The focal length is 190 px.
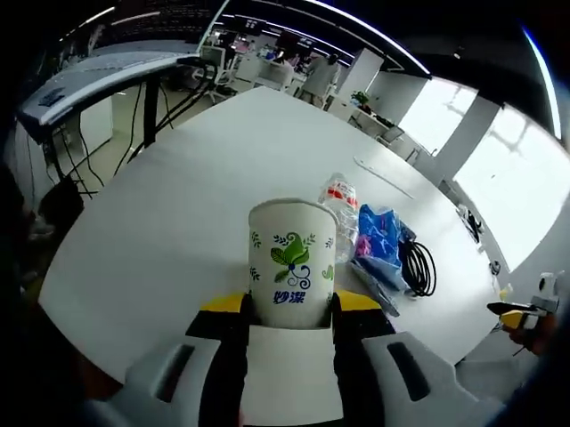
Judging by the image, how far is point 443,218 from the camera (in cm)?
68.0

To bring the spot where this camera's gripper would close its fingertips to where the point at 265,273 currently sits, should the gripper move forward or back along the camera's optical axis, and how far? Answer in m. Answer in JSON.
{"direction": "back", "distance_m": 0.024}

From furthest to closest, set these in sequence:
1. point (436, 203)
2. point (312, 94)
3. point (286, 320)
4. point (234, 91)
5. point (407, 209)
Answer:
point (234, 91)
point (312, 94)
point (436, 203)
point (407, 209)
point (286, 320)

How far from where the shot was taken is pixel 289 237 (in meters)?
0.107

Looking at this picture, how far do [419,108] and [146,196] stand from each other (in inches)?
197.53

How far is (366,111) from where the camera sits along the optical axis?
3084 mm

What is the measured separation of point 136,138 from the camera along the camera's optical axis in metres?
1.212

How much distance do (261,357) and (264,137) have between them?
0.404 meters

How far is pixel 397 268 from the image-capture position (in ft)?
0.671

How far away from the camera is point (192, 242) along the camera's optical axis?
17.7 centimetres

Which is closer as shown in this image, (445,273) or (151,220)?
(151,220)

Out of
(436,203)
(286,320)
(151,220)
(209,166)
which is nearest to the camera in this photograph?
(286,320)

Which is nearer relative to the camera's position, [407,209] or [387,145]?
[407,209]

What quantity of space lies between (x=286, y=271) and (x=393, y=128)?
12.031 ft

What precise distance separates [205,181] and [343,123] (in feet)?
3.058

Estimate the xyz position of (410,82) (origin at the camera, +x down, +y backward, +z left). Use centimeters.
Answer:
(-364.1, -351.7, -335.7)

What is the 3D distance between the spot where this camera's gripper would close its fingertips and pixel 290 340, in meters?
0.077

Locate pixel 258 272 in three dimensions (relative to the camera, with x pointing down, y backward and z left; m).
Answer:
(0.035, -0.103, 0.018)

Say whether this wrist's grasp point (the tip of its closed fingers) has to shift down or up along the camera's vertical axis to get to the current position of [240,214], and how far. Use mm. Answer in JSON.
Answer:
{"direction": "up", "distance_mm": 47}

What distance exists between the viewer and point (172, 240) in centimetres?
16.7

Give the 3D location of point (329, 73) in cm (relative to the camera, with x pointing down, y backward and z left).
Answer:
(-199.7, -212.9, -56.6)

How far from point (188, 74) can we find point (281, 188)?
2951 mm

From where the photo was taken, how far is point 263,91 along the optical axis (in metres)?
0.780

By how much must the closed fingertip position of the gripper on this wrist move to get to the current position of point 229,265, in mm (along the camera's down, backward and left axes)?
(4, -54, 60)

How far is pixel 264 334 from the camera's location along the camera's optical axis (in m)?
0.145

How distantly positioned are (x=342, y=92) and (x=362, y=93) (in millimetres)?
2090
